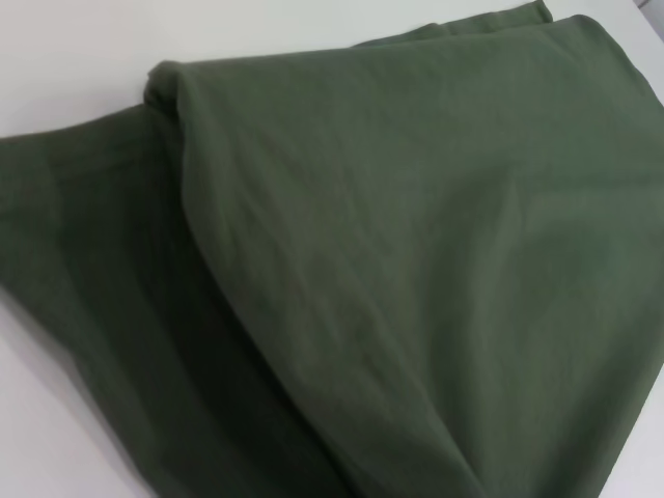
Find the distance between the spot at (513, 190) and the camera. About 358 mm.
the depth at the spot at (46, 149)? About 207 mm.
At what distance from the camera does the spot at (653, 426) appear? About 360 mm.
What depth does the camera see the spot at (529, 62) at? About 459 mm.
